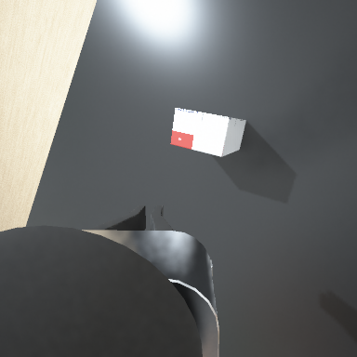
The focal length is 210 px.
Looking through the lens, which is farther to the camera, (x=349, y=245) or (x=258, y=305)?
(x=258, y=305)

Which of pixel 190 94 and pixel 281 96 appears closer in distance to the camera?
pixel 281 96

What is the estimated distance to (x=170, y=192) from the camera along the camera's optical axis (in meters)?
0.39

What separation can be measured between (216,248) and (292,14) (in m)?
0.36

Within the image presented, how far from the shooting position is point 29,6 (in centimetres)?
139.0

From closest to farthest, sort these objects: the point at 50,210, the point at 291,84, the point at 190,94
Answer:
the point at 291,84, the point at 190,94, the point at 50,210

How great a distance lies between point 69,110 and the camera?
1.565ft

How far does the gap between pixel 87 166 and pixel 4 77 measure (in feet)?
5.85

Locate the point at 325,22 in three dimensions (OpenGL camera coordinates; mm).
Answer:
(176, 186, -232)

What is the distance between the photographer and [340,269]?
27.9 centimetres

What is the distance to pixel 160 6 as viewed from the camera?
32.7cm

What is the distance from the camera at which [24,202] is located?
1954mm

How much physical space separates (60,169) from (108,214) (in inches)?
6.85

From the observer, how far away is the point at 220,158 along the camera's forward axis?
331 mm

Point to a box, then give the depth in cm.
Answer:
(206, 132), 23.7 cm

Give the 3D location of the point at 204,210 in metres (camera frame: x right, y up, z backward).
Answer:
(0.047, -0.058, -0.367)

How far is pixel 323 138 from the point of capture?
0.841ft

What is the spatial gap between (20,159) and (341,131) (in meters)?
2.18
